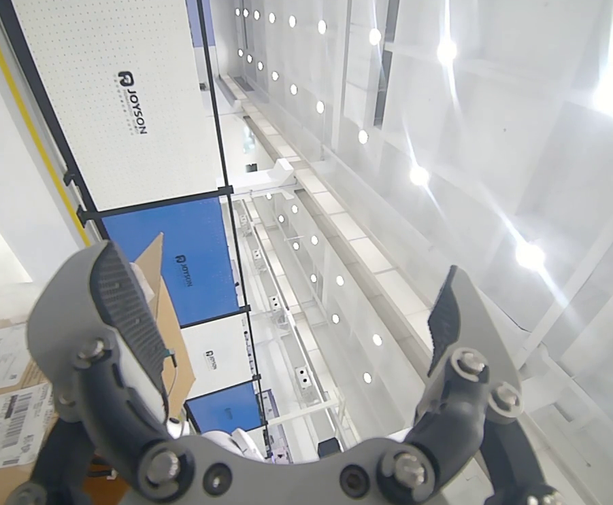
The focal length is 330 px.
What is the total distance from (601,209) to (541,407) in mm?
2606

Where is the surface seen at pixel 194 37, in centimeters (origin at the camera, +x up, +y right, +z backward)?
(136.4, -70.7, -196.2)

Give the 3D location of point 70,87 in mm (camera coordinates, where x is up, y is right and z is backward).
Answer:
(1031, -1467, -1861)

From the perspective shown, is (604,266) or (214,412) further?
(214,412)

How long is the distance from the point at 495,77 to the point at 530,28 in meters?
0.667

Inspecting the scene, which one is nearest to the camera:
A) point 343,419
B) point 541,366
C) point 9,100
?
point 9,100

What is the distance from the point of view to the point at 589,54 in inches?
130.75

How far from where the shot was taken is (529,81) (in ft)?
13.072

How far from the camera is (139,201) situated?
8.112 ft

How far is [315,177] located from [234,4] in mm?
5863

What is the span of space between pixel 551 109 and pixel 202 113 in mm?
4026

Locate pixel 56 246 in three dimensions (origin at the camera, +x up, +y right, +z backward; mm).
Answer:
(39, -1586, -1921)

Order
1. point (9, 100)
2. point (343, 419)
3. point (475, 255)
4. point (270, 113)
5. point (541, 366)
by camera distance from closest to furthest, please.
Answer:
point (9, 100) < point (541, 366) < point (475, 255) < point (343, 419) < point (270, 113)

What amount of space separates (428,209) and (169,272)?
478.1cm

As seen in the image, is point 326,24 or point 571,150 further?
point 326,24

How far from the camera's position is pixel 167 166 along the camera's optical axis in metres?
2.385

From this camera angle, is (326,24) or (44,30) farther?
(326,24)

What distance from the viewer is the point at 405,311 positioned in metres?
6.152

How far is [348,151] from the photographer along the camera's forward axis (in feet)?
26.031

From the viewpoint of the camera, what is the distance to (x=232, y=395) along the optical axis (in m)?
4.578

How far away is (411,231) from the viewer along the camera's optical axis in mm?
6512

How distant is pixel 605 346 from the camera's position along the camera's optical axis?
3601 millimetres

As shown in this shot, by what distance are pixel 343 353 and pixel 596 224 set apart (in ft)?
17.156
